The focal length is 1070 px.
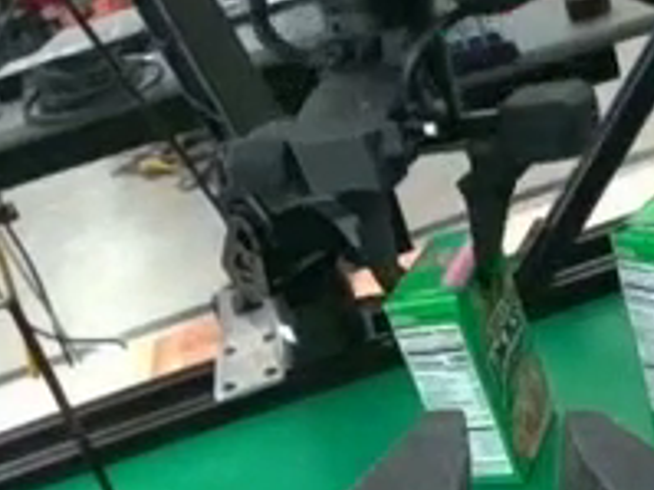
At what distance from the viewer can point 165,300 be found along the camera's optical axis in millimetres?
3174

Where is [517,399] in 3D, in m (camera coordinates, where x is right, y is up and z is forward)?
(0.103, -0.083, 0.566)

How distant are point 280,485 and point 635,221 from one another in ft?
0.869

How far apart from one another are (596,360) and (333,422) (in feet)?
0.562

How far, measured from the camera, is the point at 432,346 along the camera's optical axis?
0.542m

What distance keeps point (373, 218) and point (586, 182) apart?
0.699ft

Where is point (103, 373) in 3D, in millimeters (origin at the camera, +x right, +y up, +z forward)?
(-172, -101, 847)

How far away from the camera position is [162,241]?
363.3cm

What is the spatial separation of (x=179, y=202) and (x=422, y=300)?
11.329 feet

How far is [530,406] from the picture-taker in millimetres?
578

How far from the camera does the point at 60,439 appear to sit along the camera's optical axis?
2.497ft

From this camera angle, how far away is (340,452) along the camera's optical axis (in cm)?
65.1

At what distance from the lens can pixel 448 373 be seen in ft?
1.787

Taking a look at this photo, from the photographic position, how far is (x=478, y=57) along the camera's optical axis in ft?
3.548

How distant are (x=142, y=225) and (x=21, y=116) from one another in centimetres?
266.4

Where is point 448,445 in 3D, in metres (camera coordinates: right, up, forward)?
(0.011, -0.018, 0.095)

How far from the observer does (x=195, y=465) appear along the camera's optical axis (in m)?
0.690

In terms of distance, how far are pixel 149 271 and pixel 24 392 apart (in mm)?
2573
